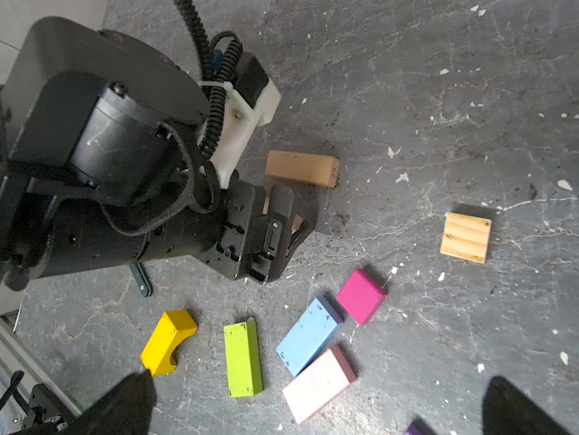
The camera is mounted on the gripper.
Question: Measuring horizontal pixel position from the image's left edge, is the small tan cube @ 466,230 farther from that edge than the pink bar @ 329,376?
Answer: yes

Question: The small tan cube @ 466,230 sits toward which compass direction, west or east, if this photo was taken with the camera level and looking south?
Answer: west

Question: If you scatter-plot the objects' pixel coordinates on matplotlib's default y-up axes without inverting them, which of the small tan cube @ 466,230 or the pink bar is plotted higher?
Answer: the pink bar

